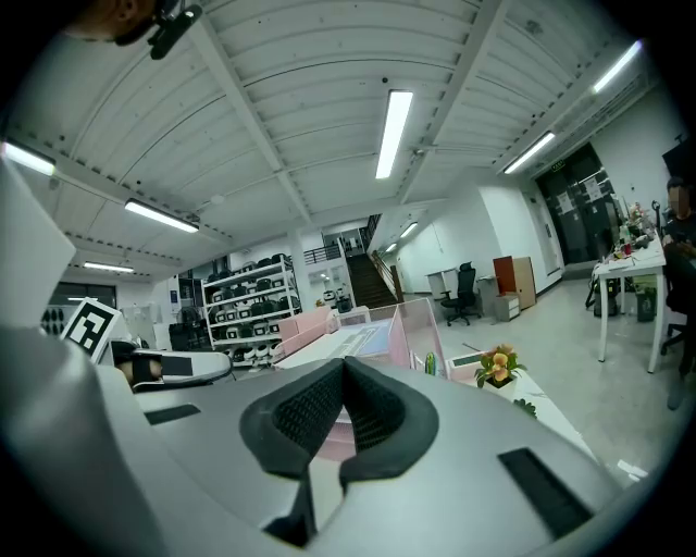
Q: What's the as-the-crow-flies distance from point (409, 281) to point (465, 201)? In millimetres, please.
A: 3384 millimetres
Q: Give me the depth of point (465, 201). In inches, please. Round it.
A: 109 inches
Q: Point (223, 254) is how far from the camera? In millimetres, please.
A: 3369 millimetres
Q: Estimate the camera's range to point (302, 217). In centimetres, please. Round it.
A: 302 centimetres
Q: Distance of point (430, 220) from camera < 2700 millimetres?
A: no
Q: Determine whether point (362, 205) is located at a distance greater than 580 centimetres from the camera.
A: no
